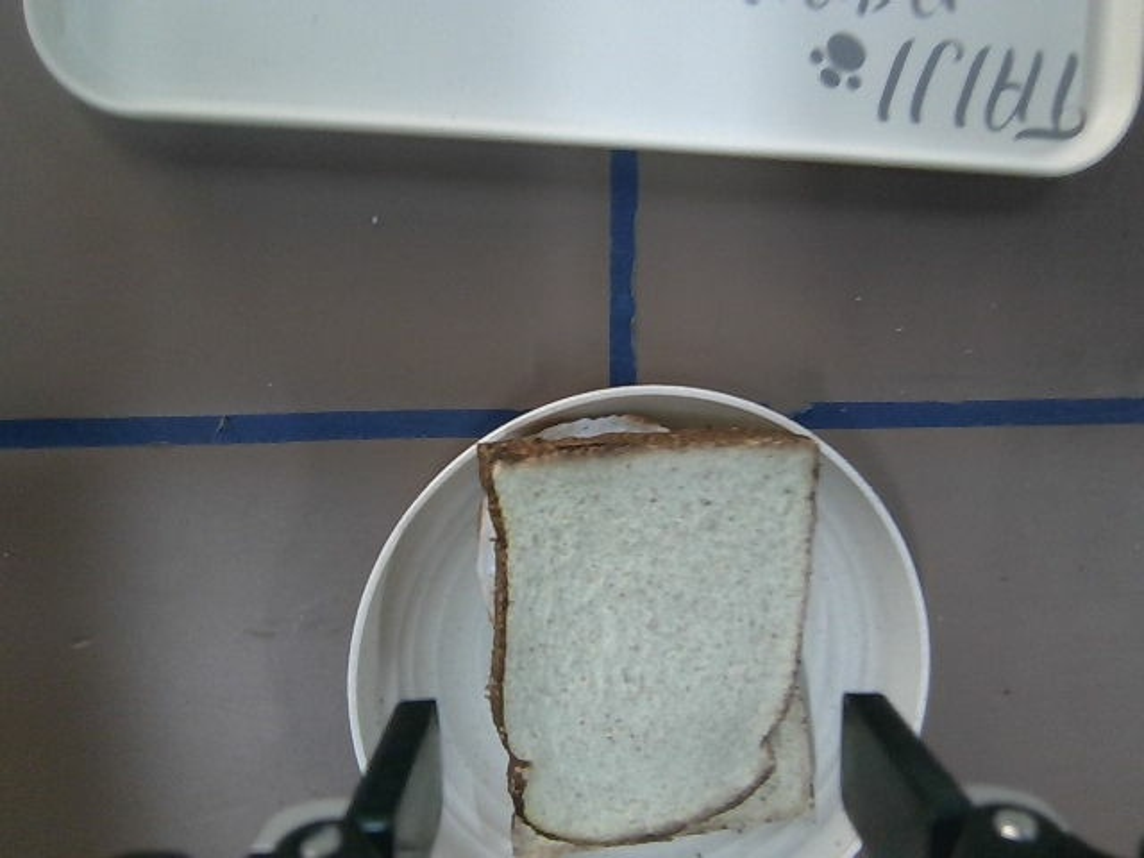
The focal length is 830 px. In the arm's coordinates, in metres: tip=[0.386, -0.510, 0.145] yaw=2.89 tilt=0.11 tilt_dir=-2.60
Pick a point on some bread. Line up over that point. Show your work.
Bread: pixel (644, 628)
Going straight down, the gripper lands at: (593, 619)
Offset right in the picture ≈ 0.017 m
Offset up in the picture ≈ -0.004 m
Picture right, in the arm's axes = (cos(yaw), sin(yaw)) = (cos(2.89), sin(2.89)) = (-0.969, 0.249)
Picture up, in the arm's axes = (-sin(yaw), cos(yaw)) = (-0.249, -0.969)
Move = offset right × picture right + offset up × picture up = 0.017 × (-0.969, 0.249) + (-0.004) × (-0.249, -0.969) = (-0.015, 0.008) m
Target = tip + move = (0.386, -0.510) + (-0.015, 0.008) = (0.371, -0.502) m
Distance to move = √((-0.015)² + 0.008²) = 0.017 m
Already lined up (within 0.02 m)? 0.017 < 0.02, so yes
